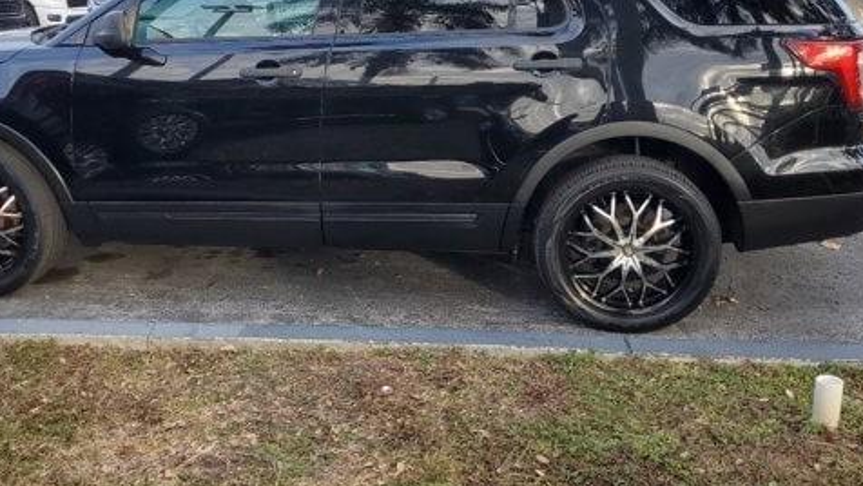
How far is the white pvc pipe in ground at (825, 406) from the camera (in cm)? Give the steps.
Opposite edges: (830, 374), (823, 429)
Actual span ≈ 18.6 cm
Apparent span = √((830 - 823)² + (429 - 374)²) = 55 px
Focal length ≈ 960 px
Depth = focal length · actual span / apparent span = 960 · 18.6 / 55 = 324.7 cm
